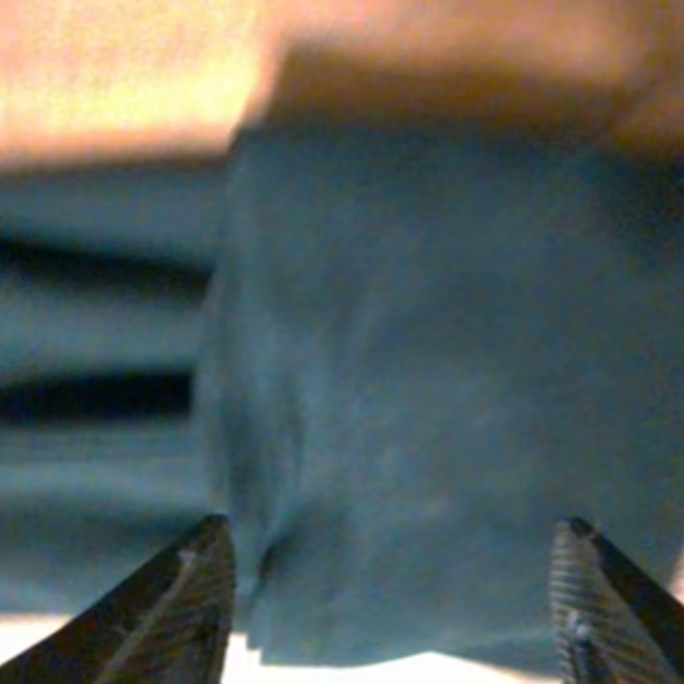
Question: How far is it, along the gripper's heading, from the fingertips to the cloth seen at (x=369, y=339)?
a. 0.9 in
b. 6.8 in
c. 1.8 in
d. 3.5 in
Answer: d.

